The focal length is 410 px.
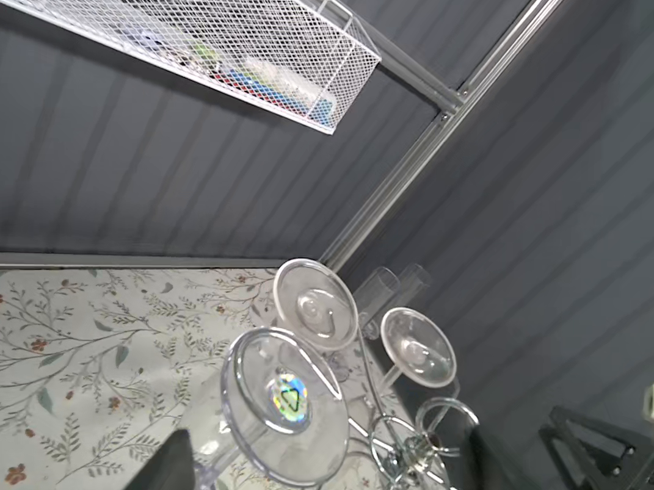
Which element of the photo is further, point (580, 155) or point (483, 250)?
point (483, 250)

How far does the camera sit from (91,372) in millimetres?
503

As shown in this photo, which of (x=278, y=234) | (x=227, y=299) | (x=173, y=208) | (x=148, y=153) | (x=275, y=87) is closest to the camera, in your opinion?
(x=275, y=87)

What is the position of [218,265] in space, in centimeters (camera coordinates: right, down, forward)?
(-20.0, 3.3, 76.6)

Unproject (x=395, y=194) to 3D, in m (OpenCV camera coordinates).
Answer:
(0.153, -0.108, 0.913)

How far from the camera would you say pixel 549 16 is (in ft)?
2.372

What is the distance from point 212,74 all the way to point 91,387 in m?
0.368

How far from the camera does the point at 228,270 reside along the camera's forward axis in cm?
77.0

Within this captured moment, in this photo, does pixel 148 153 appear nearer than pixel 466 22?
Yes

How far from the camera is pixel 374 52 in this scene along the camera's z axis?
19.35 inches

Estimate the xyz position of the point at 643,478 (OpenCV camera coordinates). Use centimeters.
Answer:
(26.7, 18.2, 35.8)

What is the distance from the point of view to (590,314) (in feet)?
2.218

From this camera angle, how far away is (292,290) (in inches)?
11.63

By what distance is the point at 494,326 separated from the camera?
30.57 inches

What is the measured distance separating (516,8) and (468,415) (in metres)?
0.689

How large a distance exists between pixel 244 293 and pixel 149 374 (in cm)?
23.8

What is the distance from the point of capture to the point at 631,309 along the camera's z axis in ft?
2.104

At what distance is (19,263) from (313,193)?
0.480 metres

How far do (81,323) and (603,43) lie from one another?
0.892m

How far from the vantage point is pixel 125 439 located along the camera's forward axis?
0.480 meters

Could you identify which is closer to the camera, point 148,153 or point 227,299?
point 148,153

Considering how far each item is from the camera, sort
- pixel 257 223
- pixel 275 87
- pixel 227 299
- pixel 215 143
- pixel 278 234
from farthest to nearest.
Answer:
pixel 278 234
pixel 257 223
pixel 227 299
pixel 215 143
pixel 275 87

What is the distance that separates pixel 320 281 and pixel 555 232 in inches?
22.09
